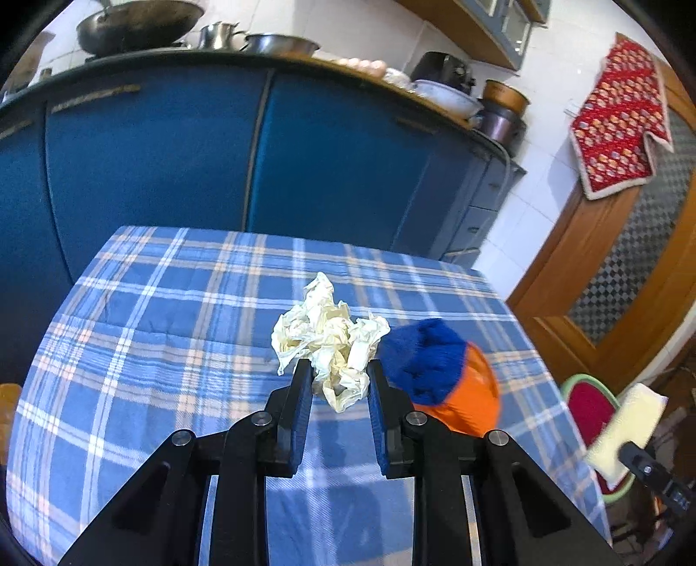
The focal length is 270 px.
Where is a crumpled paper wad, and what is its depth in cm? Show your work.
Location: (326, 340)
Edges: (285, 312), (366, 372)
Size in pixels = sqrt((366 - 285)^2 + (372 - 312)^2) = 101 px
Actual size: about 4.7 cm
Depth = focal length * actual size / size in pixels = 270 * 4.7 / 101 = 12.6 cm
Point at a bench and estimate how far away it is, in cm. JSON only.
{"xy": [152, 305], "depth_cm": 19.8}
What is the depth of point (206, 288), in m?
0.232
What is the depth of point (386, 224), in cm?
73.6
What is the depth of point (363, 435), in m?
0.170
